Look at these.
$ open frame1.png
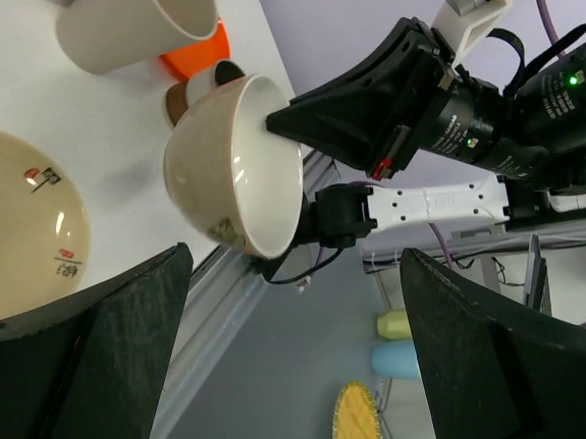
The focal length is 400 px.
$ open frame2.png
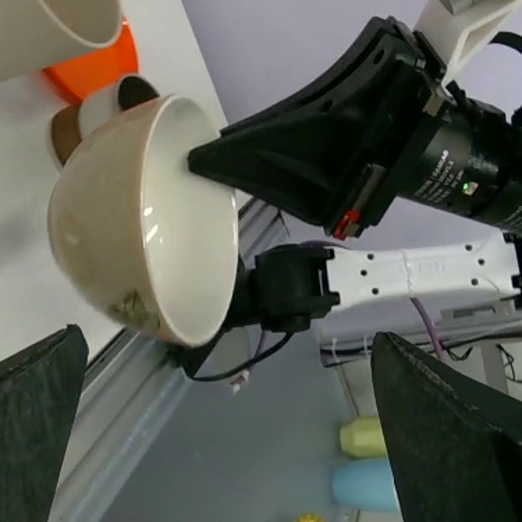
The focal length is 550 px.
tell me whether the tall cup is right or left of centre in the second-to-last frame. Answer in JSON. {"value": "left"}
